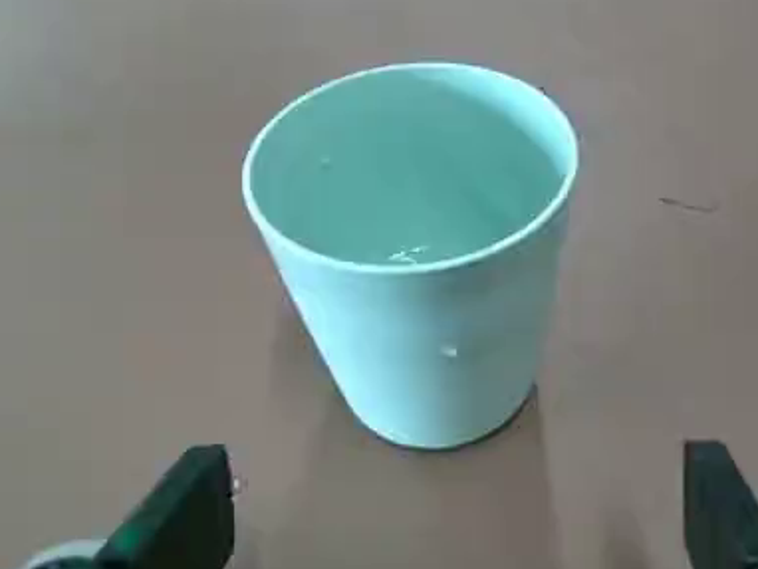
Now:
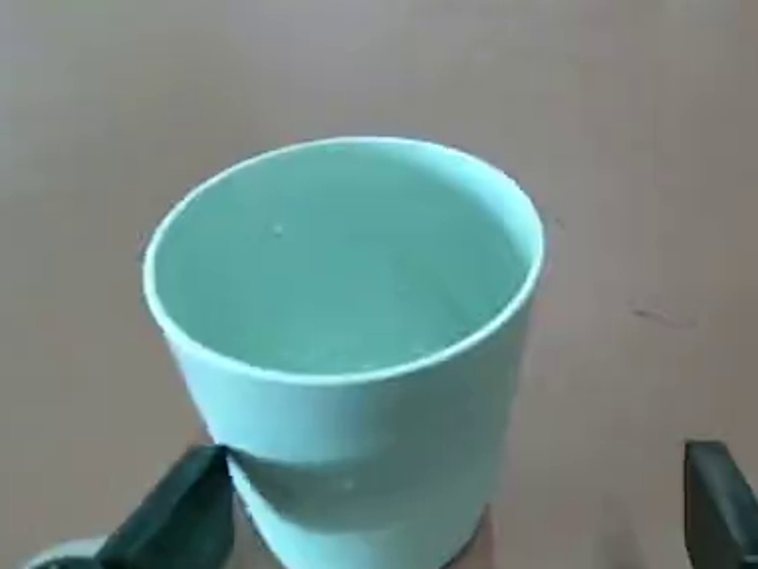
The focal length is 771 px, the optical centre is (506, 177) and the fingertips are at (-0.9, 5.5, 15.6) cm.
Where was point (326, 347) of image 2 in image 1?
[384, 245]
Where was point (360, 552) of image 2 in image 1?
[432, 407]
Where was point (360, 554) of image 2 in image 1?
[432, 410]
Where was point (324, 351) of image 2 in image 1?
[382, 249]
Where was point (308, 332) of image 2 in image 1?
[369, 234]
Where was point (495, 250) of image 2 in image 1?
[529, 161]
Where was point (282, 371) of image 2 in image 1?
[355, 263]
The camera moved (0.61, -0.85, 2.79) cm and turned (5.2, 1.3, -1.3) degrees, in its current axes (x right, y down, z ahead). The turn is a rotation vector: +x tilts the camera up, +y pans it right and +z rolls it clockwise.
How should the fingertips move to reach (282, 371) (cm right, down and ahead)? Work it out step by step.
Match in image 1: (355, 263)
Lens distortion: small
Corrected for the turn = (355, 263) rotated by (-5.2, -1.3, 1.3) degrees = (332, 332)
Shift in x = 332 - 282 = 50 px
Pixels from centre = 332 - 506 = -174 px
Depth = (focal length · move right - pixels from centre · move ahead) / shift = (771 · 0.61 - (-174) · 2.79) / 50 = (470.31 - (-485.46)) / 50 = 955.77 / 50 = 19.1 cm
Right of the camera = (x - centre x) · depth / focal length = (282 - 506) · 19.1 / 771 = -5.5 cm
Down from the camera = (y - centre y) · depth / focal length = (371 - 177) · 19.1 / 771 = 4.8 cm
From the fingertips = (right, down, depth) - fingertips = (-5.5, 4.8, 19.1) - (-0.9, 5.5, 15.6) = (-4.6, -0.7, 3.5) cm
Would closing now pinch that exact spot? no
